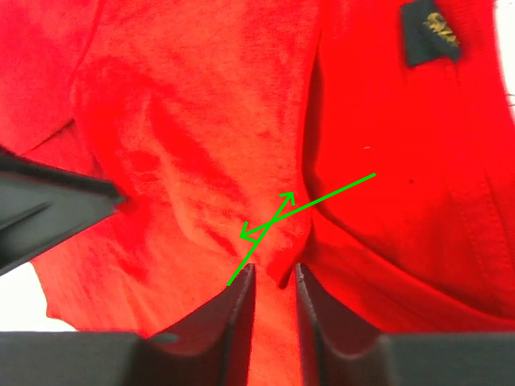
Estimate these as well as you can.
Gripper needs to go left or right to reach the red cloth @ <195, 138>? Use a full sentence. With the gripper as reference, the red cloth @ <195, 138> sits to the left.
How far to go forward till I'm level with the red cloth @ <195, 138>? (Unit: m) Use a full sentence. Looking down the gripper's axis, the fingertips are behind the red cloth @ <195, 138> by 0.062 m.
